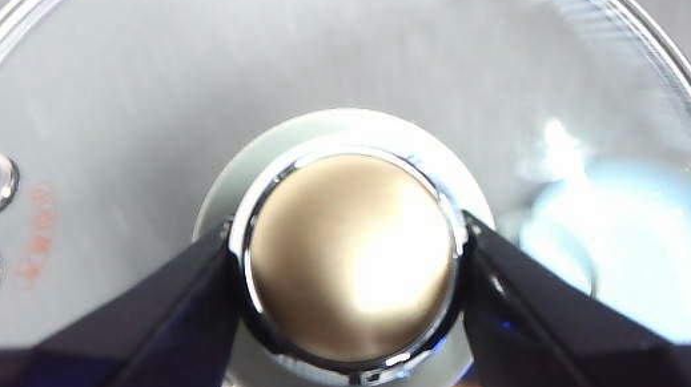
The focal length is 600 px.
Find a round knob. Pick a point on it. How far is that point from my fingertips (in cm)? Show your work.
Where the fingertips would meet: at (349, 231), depth ≈ 13.3 cm
Round knob: at (353, 242), depth ≈ 9.9 cm
Ahead = object depth - fingertip depth = 9.9 - 13.3 = -3.4 cm
Right of the fingertips ≈ 0.1 cm
Down from the fingertips ≈ -0.5 cm
Straight-line distance = √(ahead² + right² + down²) = √((-3.4)² + 0.1² + (-0.5)²) = 3.4 cm
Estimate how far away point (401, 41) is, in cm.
61.9
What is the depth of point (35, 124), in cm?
57.8
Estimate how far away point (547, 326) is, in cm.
8.5
